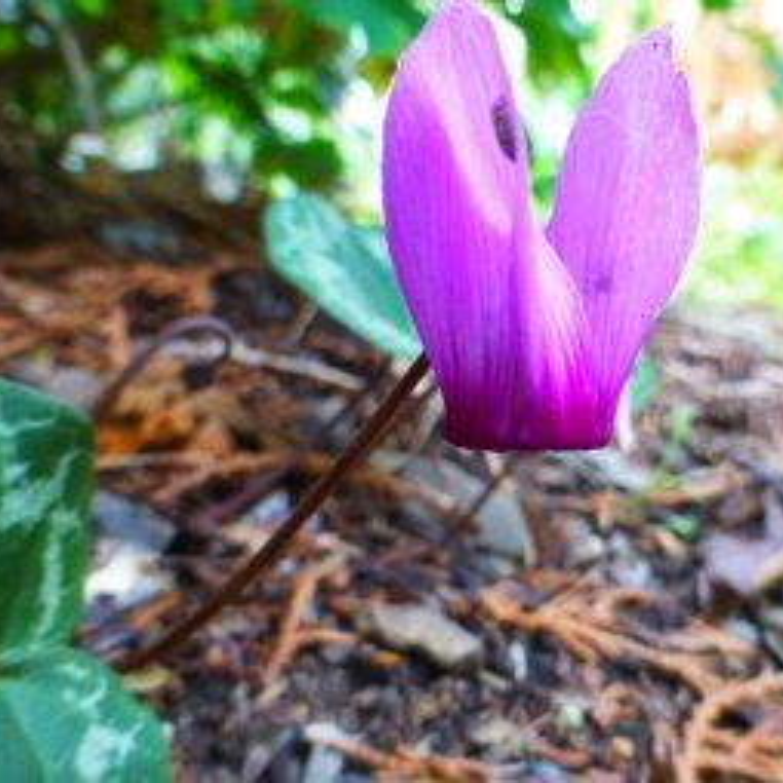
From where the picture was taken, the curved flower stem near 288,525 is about 11.2 cm away.
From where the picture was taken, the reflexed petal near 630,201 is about 10.2 cm away.
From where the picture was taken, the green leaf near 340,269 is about 14.1 cm away.
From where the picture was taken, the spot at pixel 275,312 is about 20.0 cm away.
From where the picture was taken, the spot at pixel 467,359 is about 10.0 cm away.
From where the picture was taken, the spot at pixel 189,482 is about 15.5 cm away.
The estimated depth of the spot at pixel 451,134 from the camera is 9.6 cm.
